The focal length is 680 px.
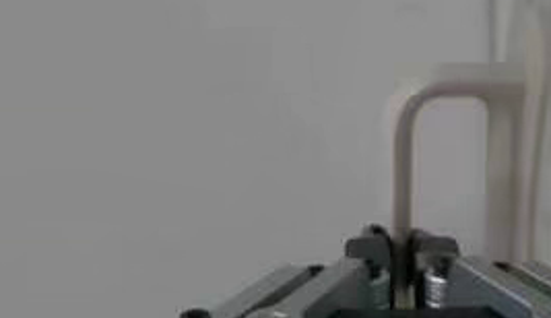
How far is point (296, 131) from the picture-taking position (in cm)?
58.4

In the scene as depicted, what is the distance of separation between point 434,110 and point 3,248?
1.293 feet

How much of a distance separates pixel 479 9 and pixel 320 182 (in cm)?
20.0

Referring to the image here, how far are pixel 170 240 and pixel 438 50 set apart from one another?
286 millimetres

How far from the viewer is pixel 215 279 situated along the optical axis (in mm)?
633

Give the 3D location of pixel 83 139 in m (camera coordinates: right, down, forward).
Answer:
(-0.159, -0.018, 0.597)

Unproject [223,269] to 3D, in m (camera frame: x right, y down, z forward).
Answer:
(-0.043, 0.097, 0.629)

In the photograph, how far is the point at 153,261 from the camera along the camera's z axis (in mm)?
631

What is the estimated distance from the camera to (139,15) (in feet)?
1.836

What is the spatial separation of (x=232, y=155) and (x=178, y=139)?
47mm

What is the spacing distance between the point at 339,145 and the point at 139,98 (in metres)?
0.172

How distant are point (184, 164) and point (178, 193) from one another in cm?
2.7

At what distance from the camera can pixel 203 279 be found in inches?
24.95

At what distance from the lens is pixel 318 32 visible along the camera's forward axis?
55.5 centimetres

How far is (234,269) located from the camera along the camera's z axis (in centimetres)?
62.9

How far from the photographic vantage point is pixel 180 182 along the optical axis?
0.605m

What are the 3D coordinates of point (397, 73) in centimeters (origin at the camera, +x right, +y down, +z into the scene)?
(10.3, -7.2, 56.1)

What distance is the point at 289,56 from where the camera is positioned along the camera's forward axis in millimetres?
563
